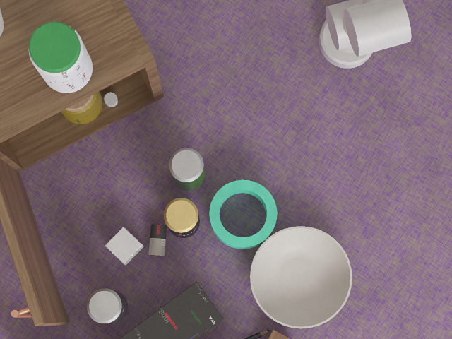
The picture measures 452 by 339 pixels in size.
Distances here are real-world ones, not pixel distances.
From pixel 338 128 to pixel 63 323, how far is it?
547 millimetres

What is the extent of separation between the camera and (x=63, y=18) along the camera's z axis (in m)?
1.72

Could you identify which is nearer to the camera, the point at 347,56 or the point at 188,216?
the point at 188,216

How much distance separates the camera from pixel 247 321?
6.428 feet

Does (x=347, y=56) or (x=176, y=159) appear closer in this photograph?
(x=176, y=159)

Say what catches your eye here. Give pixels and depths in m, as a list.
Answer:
- bowl (301, 277): 1.965 m
- battery (157, 240): 1.948 m

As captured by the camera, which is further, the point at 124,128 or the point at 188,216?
the point at 124,128

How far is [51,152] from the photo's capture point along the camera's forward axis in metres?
1.97

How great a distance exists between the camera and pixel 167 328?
188.1 centimetres

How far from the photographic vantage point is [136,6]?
79.58 inches

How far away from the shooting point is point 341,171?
1990 mm

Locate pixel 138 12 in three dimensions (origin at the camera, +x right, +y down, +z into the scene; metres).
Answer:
(-0.146, -0.261, 2.020)

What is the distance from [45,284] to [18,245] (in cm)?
15.3

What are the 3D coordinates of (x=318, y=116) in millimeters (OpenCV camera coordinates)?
(153, -88, 2001)

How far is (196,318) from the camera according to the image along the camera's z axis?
1.88m

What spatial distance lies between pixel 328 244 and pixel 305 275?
66mm

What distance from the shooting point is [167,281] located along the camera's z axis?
1966mm

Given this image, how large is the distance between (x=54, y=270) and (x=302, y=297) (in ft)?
1.32
